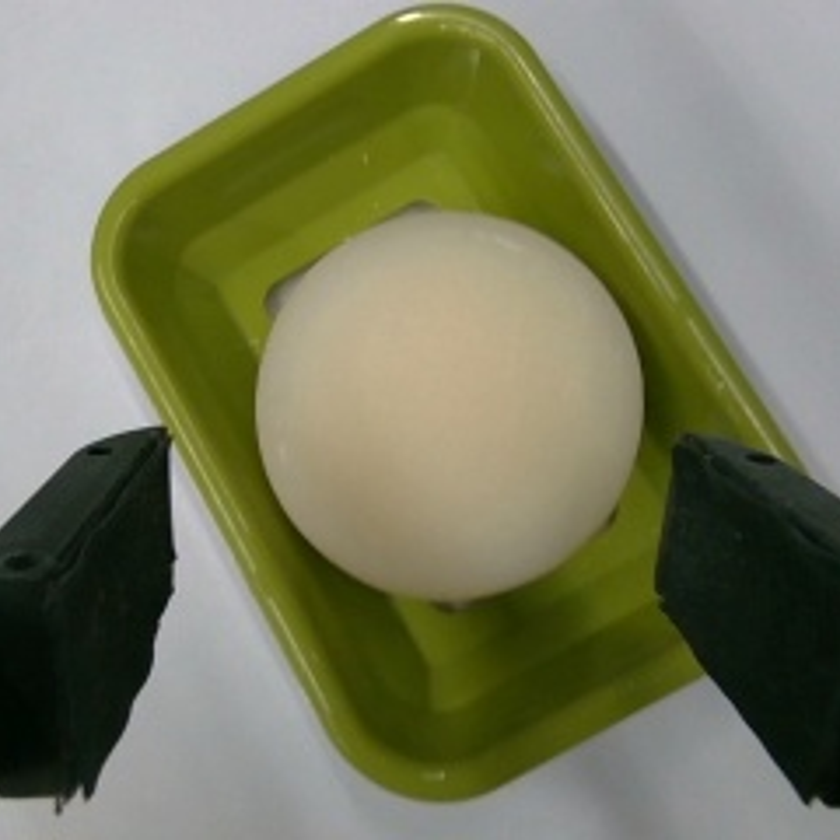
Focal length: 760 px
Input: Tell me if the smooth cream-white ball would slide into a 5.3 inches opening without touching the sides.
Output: yes
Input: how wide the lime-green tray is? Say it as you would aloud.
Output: four inches
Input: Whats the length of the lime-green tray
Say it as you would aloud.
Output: five inches
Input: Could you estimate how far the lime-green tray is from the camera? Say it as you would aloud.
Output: six inches
